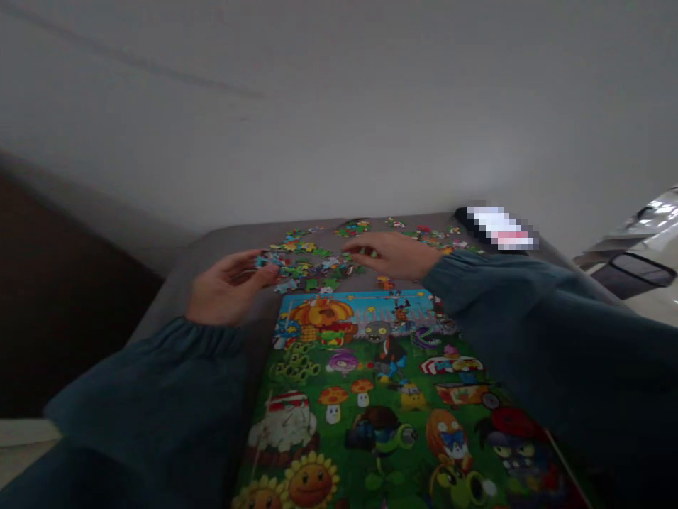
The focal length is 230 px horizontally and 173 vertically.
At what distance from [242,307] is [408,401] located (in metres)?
0.219

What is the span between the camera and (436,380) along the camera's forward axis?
0.243 metres

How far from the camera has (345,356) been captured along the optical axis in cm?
27.5

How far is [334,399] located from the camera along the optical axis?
0.788 ft

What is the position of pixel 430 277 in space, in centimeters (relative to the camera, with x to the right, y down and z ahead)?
(9.6, 3.2, 22.7)

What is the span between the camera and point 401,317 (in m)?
0.313

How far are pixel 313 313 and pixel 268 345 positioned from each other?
2.87 inches

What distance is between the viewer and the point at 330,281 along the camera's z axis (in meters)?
0.380

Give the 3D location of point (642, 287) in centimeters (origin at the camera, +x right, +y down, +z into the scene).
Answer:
(142.8, 20.5, 87.8)

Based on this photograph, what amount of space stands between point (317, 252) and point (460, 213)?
355 mm

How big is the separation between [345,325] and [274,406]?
12.7 cm

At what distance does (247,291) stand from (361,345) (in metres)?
0.163

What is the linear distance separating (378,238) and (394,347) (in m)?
0.184

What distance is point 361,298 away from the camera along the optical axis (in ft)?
1.138

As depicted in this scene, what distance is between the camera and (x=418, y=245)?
0.822 feet

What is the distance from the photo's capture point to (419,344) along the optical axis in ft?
0.909

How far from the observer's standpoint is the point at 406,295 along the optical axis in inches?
13.49

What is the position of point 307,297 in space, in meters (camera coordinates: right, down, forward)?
(-0.046, 0.088, 0.356)
